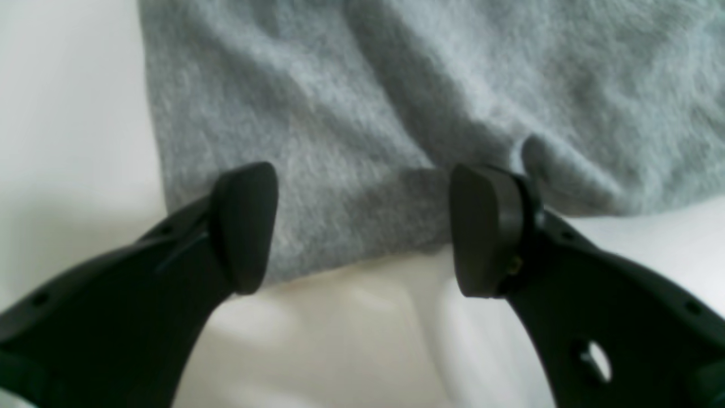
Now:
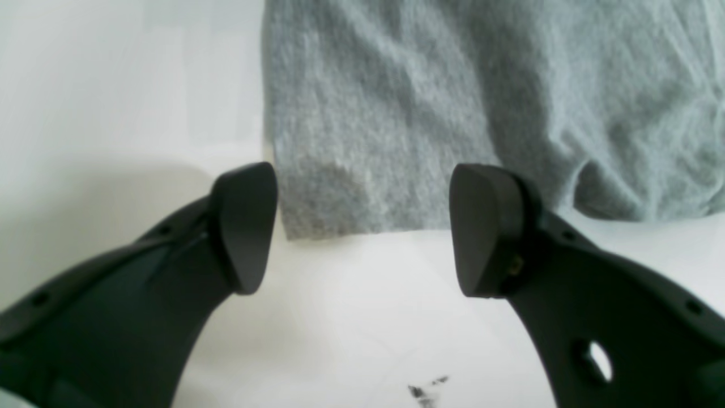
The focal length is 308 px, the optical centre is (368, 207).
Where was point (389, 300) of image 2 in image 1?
[305, 355]
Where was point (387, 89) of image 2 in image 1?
[277, 104]
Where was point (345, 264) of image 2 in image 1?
[255, 317]
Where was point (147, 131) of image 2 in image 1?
[71, 204]
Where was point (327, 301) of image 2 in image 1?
[240, 360]
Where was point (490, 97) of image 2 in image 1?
[402, 86]
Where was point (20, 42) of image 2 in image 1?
out of view
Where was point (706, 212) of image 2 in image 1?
out of view
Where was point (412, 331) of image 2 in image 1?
[334, 390]
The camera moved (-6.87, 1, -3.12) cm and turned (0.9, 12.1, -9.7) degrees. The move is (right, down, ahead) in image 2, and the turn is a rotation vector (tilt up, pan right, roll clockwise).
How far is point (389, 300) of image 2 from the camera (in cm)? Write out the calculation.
Match in image 1: (305, 355)
Lens distortion: small
Without the rotation = (305, 355) rotated by (-0.9, -12.1, 9.7) degrees = (205, 353)
Disparity in x = 205 - 389 = -184 px
Pixels from centre = 205 - 368 = -163 px
Depth = (focal length * move right - pixels from centre * move ahead) / disparity = (308 * (-6.87) - (-163) * (-3.12)) / (-184) = (-2115.96 - 508.56) / (-184) = -2624.52 / (-184) = 14.3 cm
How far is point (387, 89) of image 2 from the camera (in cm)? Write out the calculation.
Match in image 1: (277, 104)
Lens distortion: small
Without the rotation = (277, 104) rotated by (-0.9, -12.1, 9.7) degrees = (222, 80)
Disparity in x = 222 - 387 = -165 px
Pixels from centre = 222 - 368 = -146 px
Depth = (focal length * move right - pixels from centre * move ahead) / disparity = (308 * (-6.87) - (-146) * (-3.12)) / (-165) = (-2115.96 - 455.52) / (-165) = -2571.48 / (-165) = 15.6 cm
